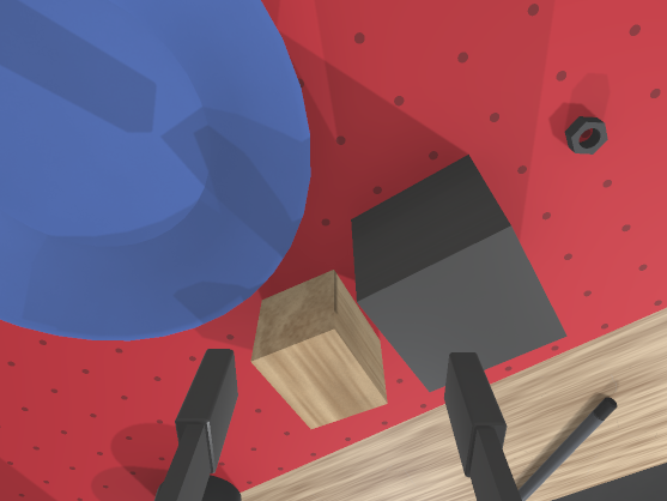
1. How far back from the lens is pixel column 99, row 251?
Looks like 8.6 inches.
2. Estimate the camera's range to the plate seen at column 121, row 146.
7.6 inches.
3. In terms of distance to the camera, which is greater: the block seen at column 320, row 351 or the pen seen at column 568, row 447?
The pen is farther.
